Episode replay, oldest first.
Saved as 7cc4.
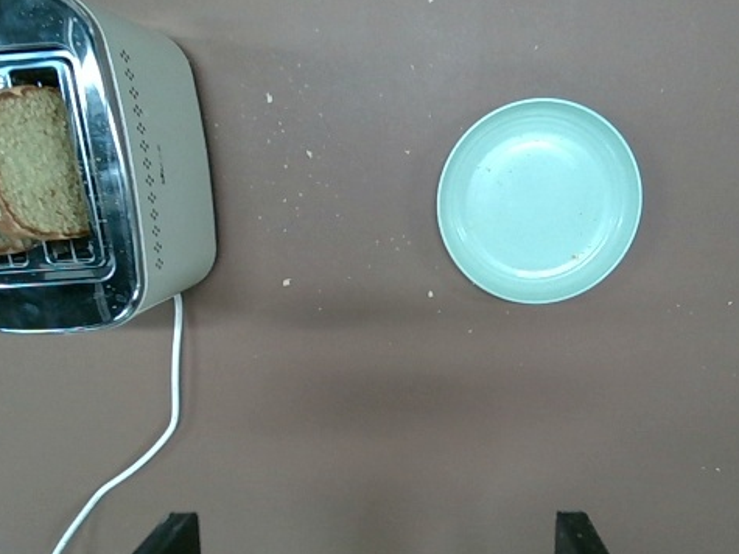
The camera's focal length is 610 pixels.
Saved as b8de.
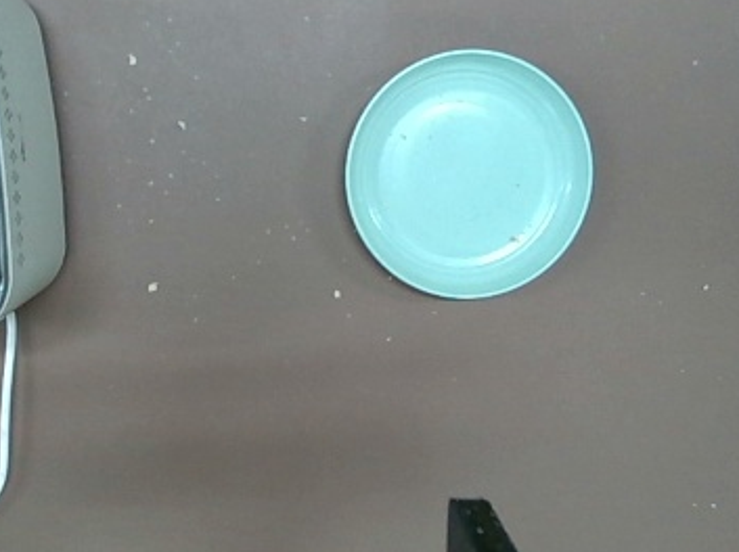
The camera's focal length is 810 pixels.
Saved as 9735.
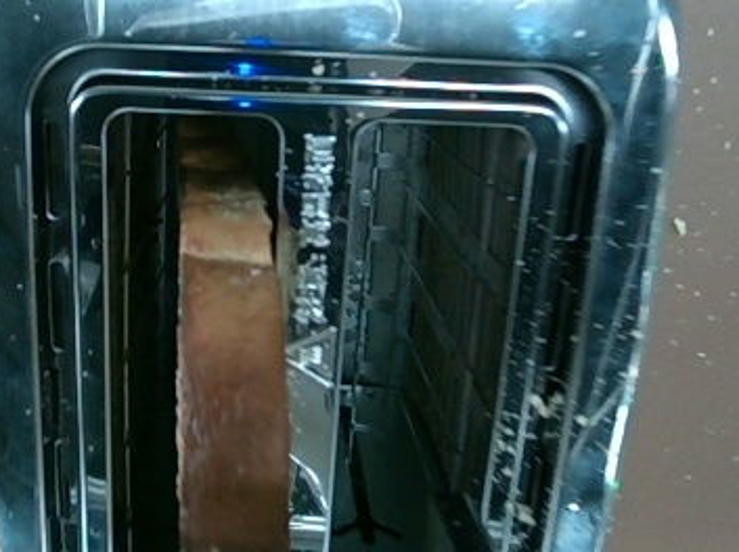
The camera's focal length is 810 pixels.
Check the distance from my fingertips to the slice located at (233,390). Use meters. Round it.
The distance from the fingertips to the slice located at (233,390) is 0.04 m.
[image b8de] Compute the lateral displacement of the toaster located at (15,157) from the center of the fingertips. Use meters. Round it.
The horizontal offset in the image from the tool tip to the toaster located at (15,157) is 0.15 m left.
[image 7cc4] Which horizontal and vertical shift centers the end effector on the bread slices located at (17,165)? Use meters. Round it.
Aligning the claw with the bread slices located at (17,165) in the gripper frame takes 0.26 m left and 0.13 m up.
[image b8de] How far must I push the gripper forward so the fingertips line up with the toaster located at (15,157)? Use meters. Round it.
The approach depth from the fingertips to the toaster located at (15,157) is about 0.35 m.
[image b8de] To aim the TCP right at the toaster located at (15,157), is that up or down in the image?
To be aimed dead at the toaster located at (15,157), I should move in my camera view up.
